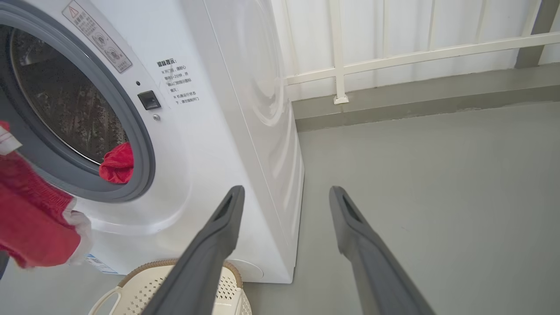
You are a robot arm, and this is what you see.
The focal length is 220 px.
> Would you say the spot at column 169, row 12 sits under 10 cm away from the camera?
No.
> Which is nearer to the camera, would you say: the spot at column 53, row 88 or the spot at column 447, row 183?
The spot at column 53, row 88.
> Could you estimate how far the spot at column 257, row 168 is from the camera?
34.6 cm.
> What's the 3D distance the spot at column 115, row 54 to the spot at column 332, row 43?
108.9 cm.
